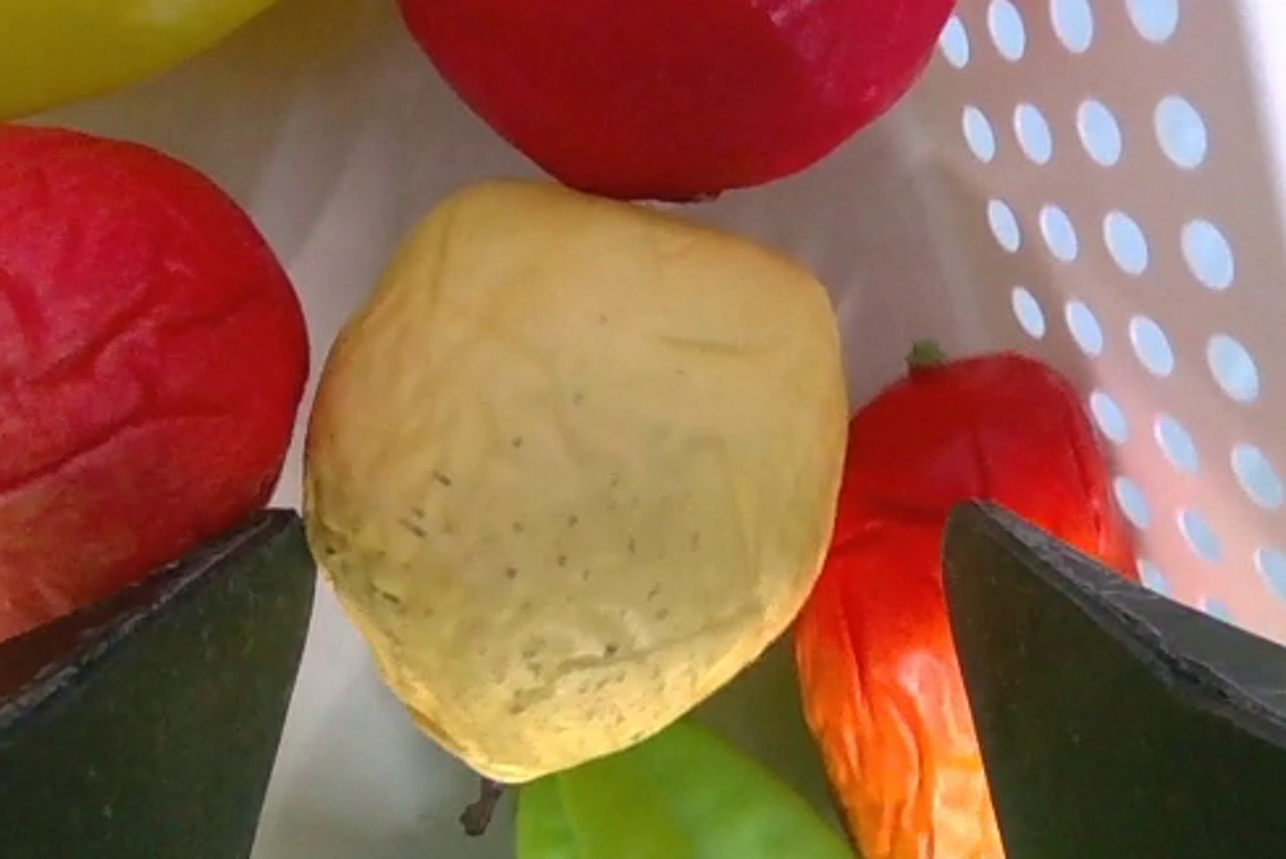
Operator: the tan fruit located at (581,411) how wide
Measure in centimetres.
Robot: 6.4 centimetres
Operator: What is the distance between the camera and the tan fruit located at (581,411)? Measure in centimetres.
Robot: 12.5 centimetres
